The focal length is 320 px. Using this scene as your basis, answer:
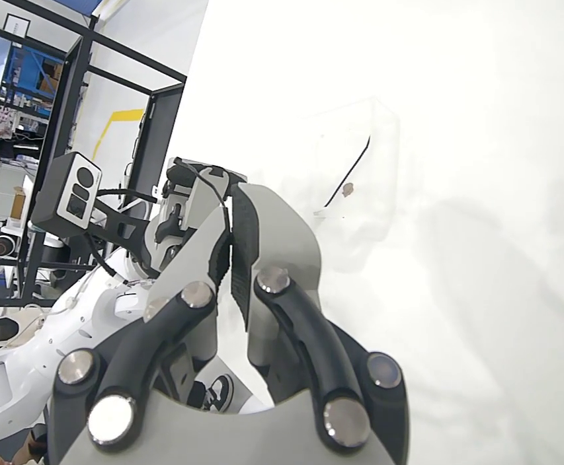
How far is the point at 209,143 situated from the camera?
19.49 inches

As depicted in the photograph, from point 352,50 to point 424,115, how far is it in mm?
118

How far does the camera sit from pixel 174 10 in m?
2.128

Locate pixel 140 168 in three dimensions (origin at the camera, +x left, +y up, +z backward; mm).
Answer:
(581, 247, -1214)

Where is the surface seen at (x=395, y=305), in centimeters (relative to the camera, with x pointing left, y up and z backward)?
(-8.8, -5.9, -27.6)

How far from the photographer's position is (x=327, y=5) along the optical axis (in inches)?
13.93

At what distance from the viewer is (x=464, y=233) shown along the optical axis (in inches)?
9.67

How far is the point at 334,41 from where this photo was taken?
1.122 ft

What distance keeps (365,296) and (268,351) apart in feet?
0.717

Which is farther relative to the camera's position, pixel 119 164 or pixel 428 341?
pixel 119 164

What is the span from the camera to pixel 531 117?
221 mm

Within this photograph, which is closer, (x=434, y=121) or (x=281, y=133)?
(x=434, y=121)

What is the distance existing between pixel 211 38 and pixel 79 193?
1.405 ft

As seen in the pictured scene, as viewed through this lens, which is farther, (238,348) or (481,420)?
(238,348)

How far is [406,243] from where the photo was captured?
27.4cm

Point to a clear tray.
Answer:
[385, 131]

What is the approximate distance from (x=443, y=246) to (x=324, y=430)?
226mm

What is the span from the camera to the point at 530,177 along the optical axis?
220 mm
